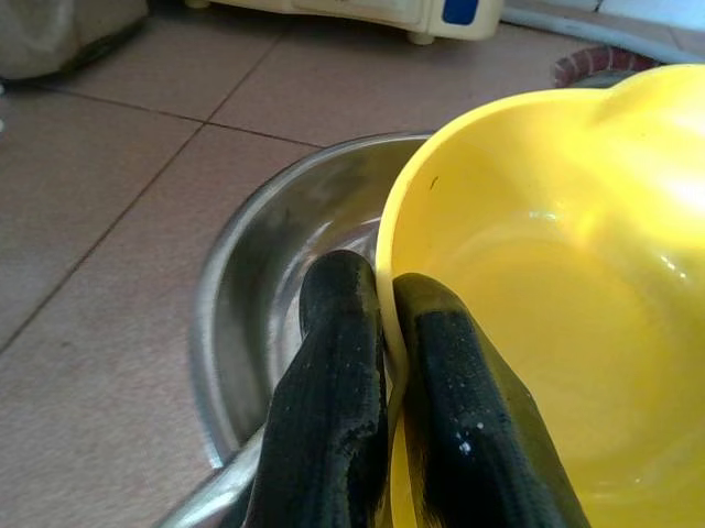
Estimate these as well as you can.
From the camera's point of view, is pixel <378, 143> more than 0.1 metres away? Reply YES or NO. YES
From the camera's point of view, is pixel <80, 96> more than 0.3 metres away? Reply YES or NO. NO
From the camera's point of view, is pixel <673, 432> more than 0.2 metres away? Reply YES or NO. NO
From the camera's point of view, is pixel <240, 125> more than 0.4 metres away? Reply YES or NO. NO
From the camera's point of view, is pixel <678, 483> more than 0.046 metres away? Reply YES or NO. YES
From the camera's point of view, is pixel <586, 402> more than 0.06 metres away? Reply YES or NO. YES
